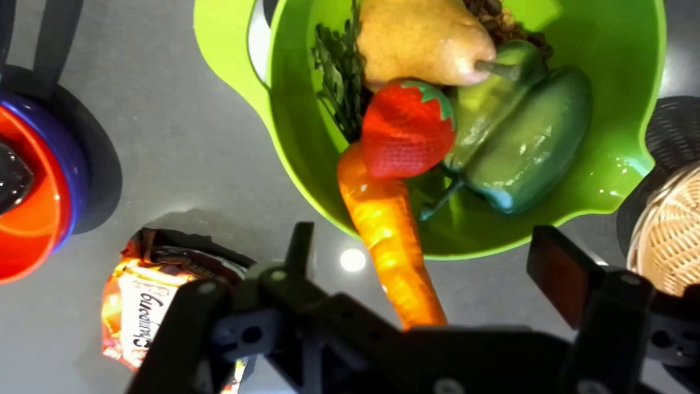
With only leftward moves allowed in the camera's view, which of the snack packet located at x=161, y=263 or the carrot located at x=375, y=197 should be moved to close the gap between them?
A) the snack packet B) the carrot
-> B
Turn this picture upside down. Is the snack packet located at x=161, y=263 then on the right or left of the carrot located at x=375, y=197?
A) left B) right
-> B
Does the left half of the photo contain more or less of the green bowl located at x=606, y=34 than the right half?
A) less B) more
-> A
